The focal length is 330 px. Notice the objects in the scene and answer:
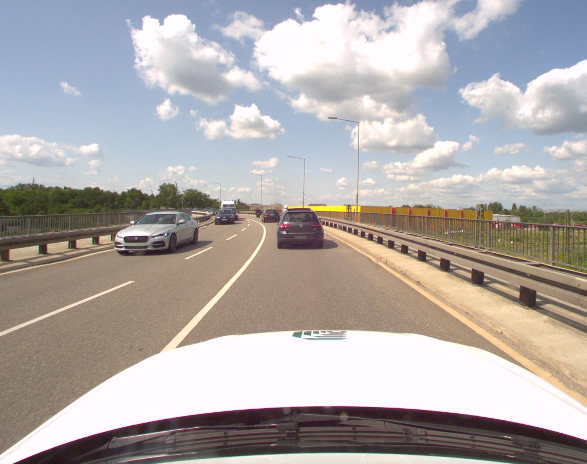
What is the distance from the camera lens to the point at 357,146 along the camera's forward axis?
26862 mm

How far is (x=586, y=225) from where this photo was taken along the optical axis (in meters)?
6.43

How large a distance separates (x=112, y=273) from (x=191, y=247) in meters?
5.09

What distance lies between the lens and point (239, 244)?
1372 cm

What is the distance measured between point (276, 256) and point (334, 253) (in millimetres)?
1856

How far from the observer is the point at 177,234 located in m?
12.5

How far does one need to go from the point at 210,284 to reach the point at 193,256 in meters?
4.26

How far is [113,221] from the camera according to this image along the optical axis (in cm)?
2024

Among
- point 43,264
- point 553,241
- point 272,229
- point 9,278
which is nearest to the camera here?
point 553,241

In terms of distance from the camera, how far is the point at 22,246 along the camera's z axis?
9852mm

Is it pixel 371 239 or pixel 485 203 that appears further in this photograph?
pixel 485 203

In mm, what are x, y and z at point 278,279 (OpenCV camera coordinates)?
(-277, 966, 7082)

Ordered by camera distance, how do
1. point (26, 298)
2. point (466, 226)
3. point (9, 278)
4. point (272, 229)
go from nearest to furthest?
point (26, 298) → point (9, 278) → point (466, 226) → point (272, 229)

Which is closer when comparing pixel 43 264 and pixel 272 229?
pixel 43 264

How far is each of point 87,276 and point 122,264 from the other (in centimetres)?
152

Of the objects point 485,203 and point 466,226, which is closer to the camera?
point 466,226

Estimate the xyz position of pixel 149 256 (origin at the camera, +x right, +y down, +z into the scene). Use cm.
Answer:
(-456, 74, 1108)

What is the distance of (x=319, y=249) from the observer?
11.7m

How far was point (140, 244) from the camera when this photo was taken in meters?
11.7

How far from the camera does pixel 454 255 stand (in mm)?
6089

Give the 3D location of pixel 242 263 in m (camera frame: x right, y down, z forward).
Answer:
(-1.35, 0.81, 9.29)

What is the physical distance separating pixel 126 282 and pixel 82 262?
13.3 ft

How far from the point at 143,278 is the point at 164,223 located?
521 centimetres
